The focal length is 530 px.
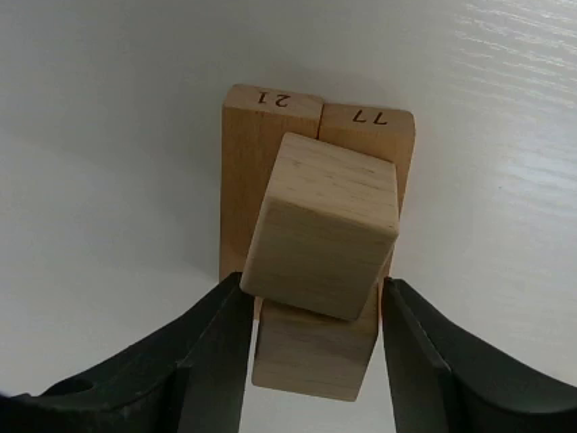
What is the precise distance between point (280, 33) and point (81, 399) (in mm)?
97

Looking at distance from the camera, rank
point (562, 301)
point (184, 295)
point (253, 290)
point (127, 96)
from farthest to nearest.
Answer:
point (184, 295)
point (562, 301)
point (127, 96)
point (253, 290)

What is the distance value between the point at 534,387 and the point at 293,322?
6.8 cm

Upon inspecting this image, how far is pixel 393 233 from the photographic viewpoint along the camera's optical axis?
112 mm

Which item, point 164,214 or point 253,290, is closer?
point 253,290

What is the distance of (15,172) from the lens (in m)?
0.169

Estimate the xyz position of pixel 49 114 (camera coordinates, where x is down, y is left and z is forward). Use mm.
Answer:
(-29, 68, 155)

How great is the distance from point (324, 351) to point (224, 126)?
0.062 metres

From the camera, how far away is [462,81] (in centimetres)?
13.2

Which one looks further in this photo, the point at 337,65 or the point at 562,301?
the point at 562,301

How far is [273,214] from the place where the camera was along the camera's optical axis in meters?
0.113

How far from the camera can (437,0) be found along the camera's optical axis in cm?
12.2

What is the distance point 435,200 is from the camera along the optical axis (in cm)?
15.4

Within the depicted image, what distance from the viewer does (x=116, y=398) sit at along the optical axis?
0.066 metres

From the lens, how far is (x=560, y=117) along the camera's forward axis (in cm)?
13.4

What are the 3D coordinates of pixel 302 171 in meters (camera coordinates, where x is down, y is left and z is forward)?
(-0.010, -0.003, 0.121)

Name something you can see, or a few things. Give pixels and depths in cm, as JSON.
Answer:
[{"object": "top tan block", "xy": [320, 240], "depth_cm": 11.5}]

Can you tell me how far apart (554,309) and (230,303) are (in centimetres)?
11.7
